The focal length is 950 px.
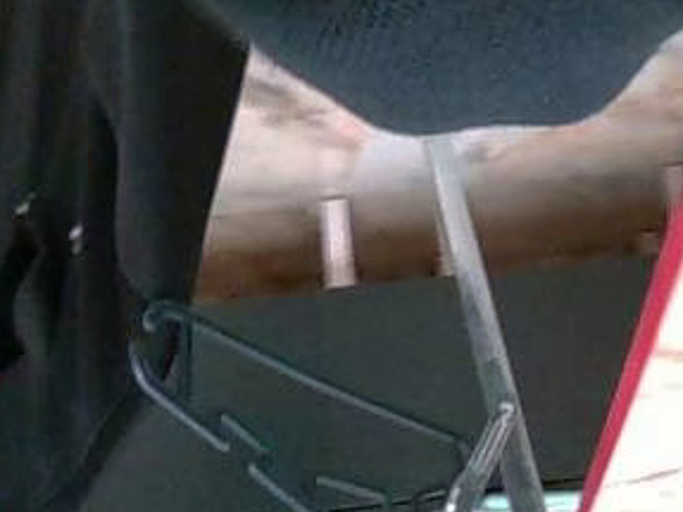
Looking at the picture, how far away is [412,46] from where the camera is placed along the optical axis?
7.3 cm

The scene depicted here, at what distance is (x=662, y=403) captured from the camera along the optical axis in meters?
0.449

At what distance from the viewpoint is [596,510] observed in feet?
2.079

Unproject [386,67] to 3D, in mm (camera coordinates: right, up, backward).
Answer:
(4, 15, -75)

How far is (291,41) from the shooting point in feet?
0.257

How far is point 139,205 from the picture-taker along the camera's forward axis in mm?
461

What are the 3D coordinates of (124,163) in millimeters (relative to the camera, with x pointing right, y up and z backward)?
(-104, 46, -475)

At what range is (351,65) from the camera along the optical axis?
77 millimetres

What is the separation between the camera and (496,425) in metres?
0.585

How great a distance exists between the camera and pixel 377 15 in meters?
0.071

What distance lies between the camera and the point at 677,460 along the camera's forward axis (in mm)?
539
